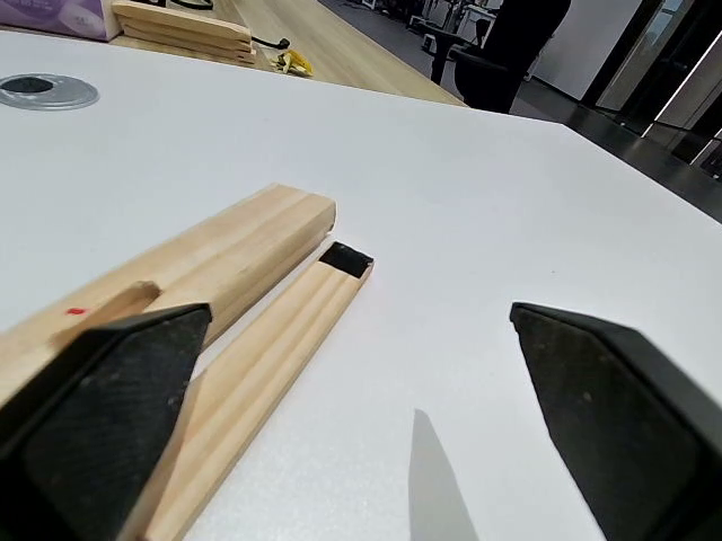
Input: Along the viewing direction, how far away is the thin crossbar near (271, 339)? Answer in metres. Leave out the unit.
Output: 0.13
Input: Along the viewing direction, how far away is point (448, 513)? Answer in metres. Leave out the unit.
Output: 0.11
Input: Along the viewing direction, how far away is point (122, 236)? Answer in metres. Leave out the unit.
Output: 0.16
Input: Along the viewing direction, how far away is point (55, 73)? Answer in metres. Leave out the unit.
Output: 0.24
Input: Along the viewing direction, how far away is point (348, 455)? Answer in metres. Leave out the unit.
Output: 0.12
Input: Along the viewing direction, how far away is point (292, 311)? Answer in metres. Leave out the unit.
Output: 0.14
